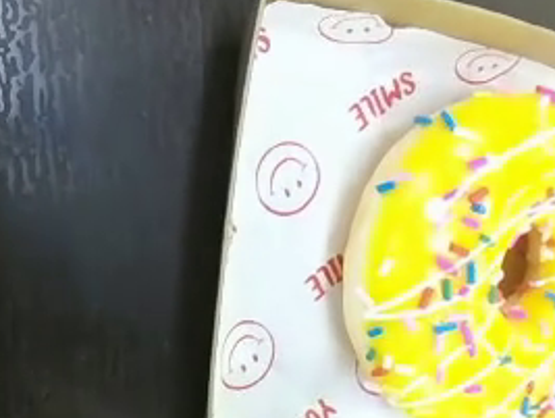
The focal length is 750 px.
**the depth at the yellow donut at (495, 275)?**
17 cm

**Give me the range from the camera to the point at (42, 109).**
16 cm

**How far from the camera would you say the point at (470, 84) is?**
18 cm

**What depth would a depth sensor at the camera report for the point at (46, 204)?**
16 cm

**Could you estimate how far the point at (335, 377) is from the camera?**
18 cm

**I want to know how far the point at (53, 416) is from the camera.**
16 cm

